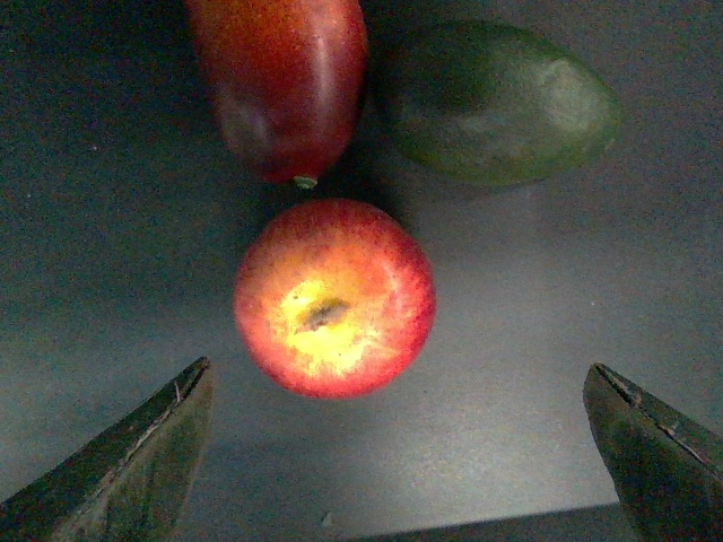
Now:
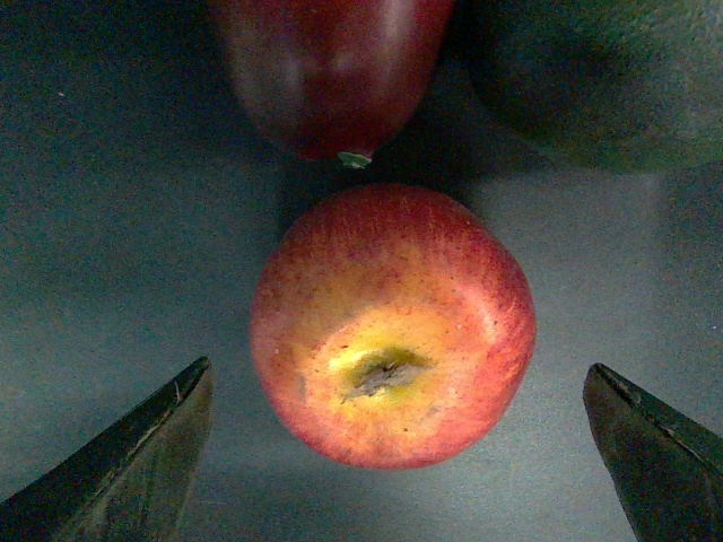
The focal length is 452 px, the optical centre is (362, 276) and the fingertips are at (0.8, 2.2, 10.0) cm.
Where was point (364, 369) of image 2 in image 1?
[309, 312]
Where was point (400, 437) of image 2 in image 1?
[337, 361]
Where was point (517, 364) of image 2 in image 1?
[415, 308]
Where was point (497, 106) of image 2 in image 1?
[399, 145]
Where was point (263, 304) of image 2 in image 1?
[242, 276]
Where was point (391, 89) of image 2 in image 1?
[327, 132]
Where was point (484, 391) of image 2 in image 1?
[390, 324]
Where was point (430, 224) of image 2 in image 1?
[351, 216]
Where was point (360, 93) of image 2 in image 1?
[306, 134]
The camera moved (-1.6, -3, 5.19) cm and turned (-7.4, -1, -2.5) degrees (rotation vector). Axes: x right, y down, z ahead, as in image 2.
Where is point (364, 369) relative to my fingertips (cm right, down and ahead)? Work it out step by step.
Same point in image 1: (309, 312)
Lens distortion: small
Corrected for the turn = (309, 312) rotated by (7.4, 1, 2.5) degrees = (317, 251)
Disparity in y = 251 - 369 = -118 px
Pixels from centre = 251 - 276 = -25 px
Depth = (focal length × move down - pixels from centre × move ahead) / disparity = (452 × (-3) - (-25) × 5.19) / (-118) = (-1356 - (-129.75)) / (-118) = -1226.25 / (-118) = 10.4 cm
Right of the camera = (x - centre x) × depth / focal length = (364 - 362) × 10.4 / 452 = 0.0 cm
Down from the camera = (y - centre y) × depth / focal length = (369 - 276) × 10.4 / 452 = 2.1 cm
Offset = (right, down, depth) - fingertips = (0.0, 2.1, 10.4) - (0.8, 2.2, 10.0) = (-0.8, -0.1, 0.4) cm
If I closed now, would that point be between the fingertips? yes
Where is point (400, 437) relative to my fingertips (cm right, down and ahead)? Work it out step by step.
Same point in image 1: (337, 361)
Lens distortion: small
Corrected for the turn = (337, 361) rotated by (7.4, 1, 2.5) degrees = (343, 301)
Disparity in y = 301 - 437 = -136 px
Pixels from centre = 301 - 276 = 25 px
Depth = (focal length × move down - pixels from centre × move ahead) / disparity = (452 × (-3) - 25 × 5.19) / (-136) = (-1356 - 129.75) / (-136) = -1485.75 / (-136) = 10.9 cm
Right of the camera = (x - centre x) × depth / focal length = (400 - 362) × 10.9 / 452 = 0.9 cm
Down from the camera = (y - centre y) × depth / focal length = (437 - 276) × 10.9 / 452 = 3.9 cm
Offset = (right, down, depth) - fingertips = (0.9, 3.9, 10.9) - (0.8, 2.2, 10.0) = (0.1, 1.7, 0.9) cm
If I closed now, would that point be between the fingertips? no
